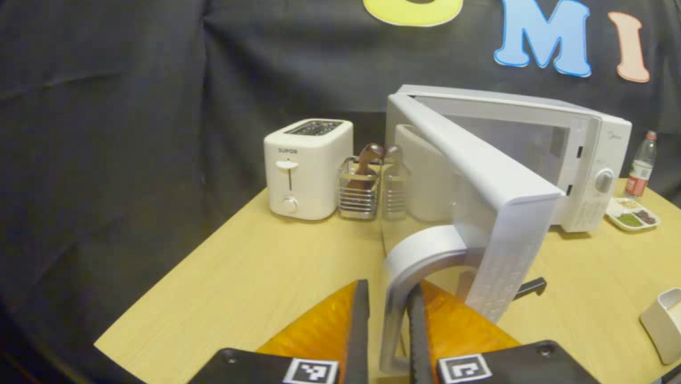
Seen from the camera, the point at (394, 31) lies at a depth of 700 mm.
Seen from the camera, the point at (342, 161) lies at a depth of 605 mm.
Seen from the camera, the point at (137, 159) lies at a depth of 641 mm.
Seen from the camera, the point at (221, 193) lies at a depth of 1031 mm.
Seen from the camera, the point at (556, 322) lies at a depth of 272 mm.
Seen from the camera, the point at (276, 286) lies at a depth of 411 mm.
